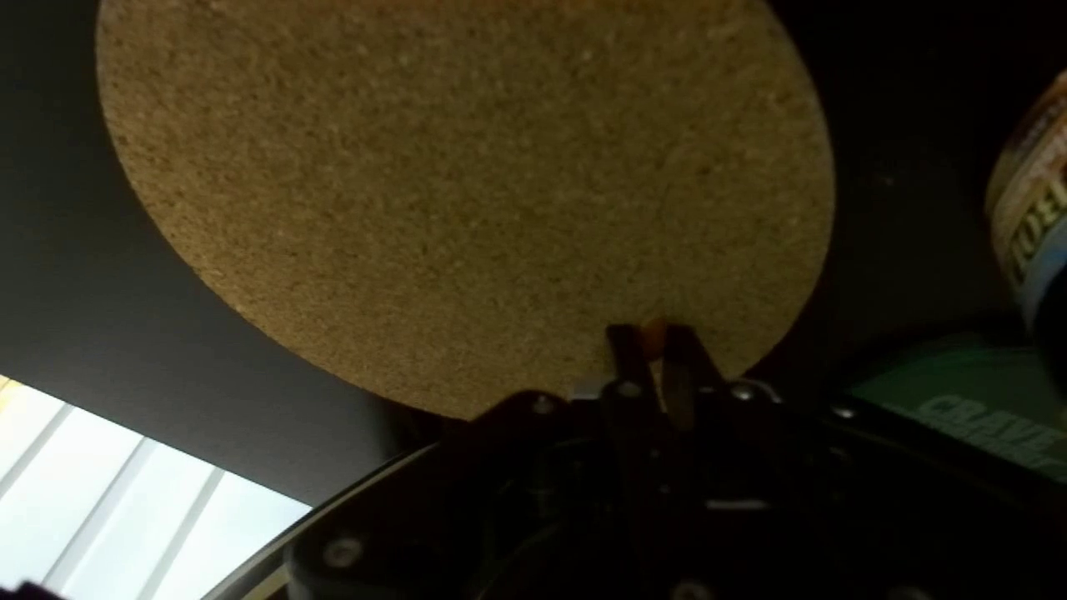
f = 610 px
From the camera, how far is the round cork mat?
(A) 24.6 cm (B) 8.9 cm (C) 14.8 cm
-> C
